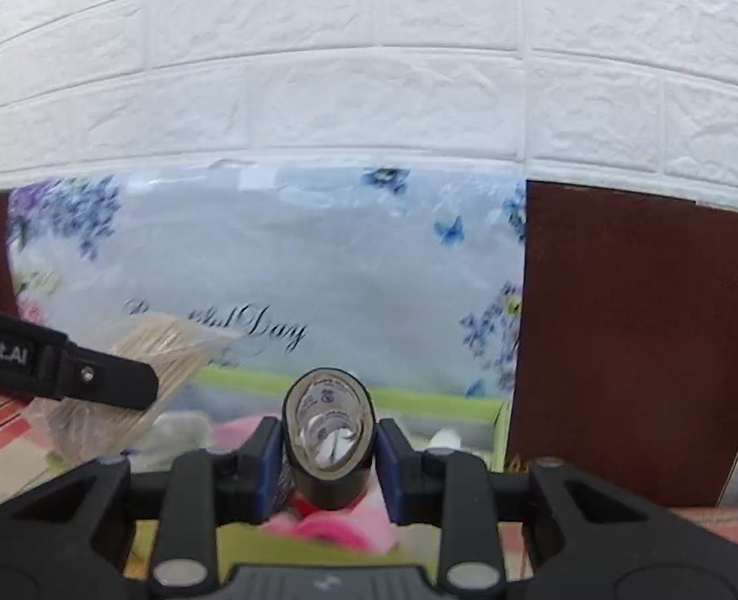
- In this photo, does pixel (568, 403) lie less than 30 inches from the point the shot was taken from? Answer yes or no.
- Yes.
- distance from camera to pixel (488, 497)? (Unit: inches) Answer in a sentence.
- It's 3.1 inches away.
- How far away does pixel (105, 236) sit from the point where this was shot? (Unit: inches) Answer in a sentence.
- That's 15.2 inches.
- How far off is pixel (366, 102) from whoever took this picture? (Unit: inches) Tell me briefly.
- Depth: 13.1 inches.
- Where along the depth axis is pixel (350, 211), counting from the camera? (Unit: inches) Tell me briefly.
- Roughly 13.1 inches from the viewpoint.
